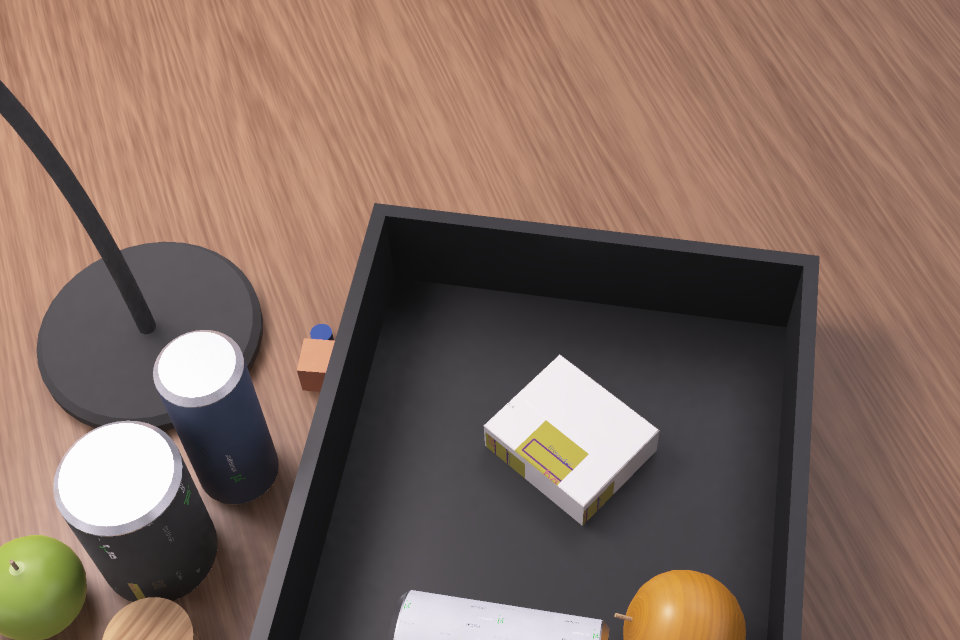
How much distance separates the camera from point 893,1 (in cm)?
110.7

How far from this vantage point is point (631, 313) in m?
0.94

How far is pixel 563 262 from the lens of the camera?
2.989 ft

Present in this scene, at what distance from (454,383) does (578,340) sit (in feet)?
0.30

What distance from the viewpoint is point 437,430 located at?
0.89 metres

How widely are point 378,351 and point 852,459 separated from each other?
1.075ft

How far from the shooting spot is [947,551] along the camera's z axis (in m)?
0.83

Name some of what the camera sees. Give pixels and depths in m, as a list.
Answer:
- box (571, 439): 0.851 m

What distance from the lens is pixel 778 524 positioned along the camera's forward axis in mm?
820

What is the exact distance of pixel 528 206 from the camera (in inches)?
39.35

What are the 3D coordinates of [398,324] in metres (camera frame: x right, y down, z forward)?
(-0.058, 0.003, 0.940)

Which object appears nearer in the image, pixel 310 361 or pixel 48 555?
pixel 48 555

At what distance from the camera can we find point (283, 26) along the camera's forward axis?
111.7 centimetres

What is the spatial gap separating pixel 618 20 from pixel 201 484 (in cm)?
52.4

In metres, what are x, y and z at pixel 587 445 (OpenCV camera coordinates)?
(0.069, 0.080, 0.848)

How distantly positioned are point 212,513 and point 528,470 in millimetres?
208

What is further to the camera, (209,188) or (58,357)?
(209,188)

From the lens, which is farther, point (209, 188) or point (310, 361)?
point (209, 188)
